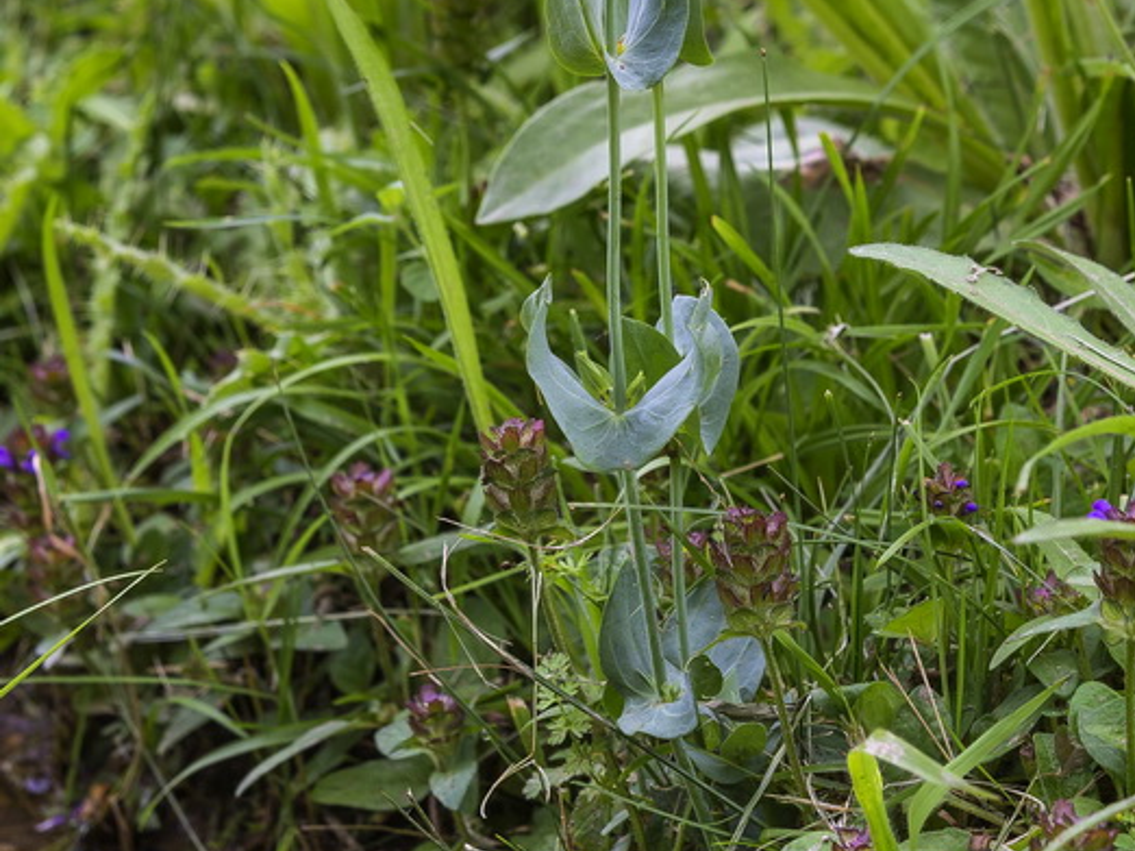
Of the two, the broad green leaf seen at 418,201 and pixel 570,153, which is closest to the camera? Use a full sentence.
Between the broad green leaf seen at 418,201 and pixel 570,153, the lens is nearest to the broad green leaf seen at 418,201.
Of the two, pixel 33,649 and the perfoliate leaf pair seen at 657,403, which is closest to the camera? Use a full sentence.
Between pixel 33,649 and the perfoliate leaf pair seen at 657,403, the lens is nearest to the perfoliate leaf pair seen at 657,403.
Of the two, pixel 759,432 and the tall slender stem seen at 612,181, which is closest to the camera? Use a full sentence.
Between pixel 759,432 and the tall slender stem seen at 612,181, the lens is nearest to the tall slender stem seen at 612,181.
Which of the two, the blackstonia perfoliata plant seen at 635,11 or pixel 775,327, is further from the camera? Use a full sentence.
Checking the blackstonia perfoliata plant seen at 635,11 against pixel 775,327, the farther from the camera turns out to be pixel 775,327.
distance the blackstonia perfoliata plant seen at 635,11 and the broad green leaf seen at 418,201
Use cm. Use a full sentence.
The distance separating the blackstonia perfoliata plant seen at 635,11 and the broad green leaf seen at 418,201 is roughly 10.4 cm.
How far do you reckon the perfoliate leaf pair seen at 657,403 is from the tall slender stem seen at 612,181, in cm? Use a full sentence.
Taking depth into account, the perfoliate leaf pair seen at 657,403 and the tall slender stem seen at 612,181 are 5.1 cm apart.
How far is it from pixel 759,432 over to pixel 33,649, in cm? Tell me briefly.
Pixel 759,432 and pixel 33,649 sit about 24.3 cm from each other.
